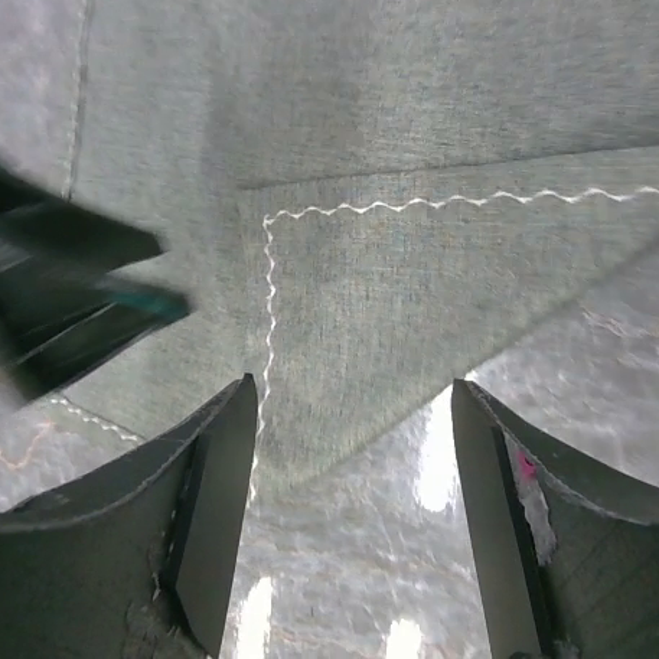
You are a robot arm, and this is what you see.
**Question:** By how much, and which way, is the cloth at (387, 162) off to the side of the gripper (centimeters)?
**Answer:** right: 1.8 cm

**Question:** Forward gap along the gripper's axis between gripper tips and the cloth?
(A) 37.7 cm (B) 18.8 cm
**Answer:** B

